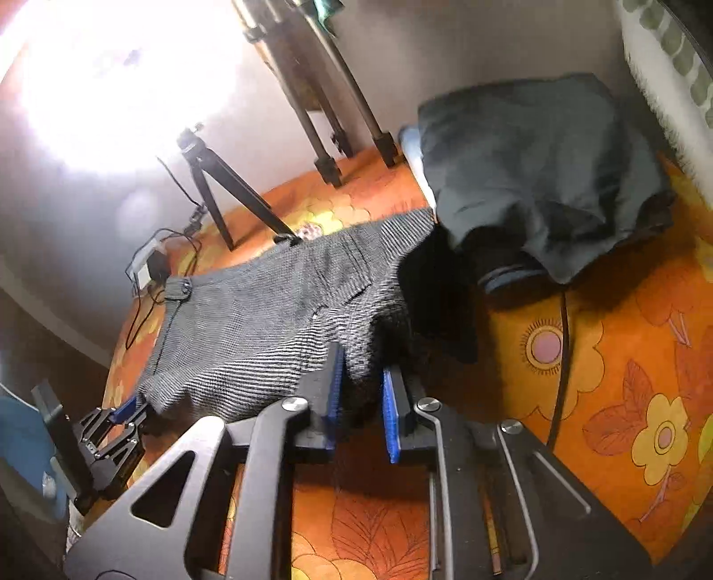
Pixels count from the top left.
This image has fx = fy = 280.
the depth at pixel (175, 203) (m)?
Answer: about 0.440 m
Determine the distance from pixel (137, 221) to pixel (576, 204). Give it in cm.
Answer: about 72.1 cm
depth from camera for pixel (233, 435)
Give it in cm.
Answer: about 6.4 cm
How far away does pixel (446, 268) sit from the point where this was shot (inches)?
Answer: about 7.1 in
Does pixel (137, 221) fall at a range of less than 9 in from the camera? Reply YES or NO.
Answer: NO
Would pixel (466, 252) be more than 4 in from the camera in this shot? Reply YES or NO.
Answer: YES
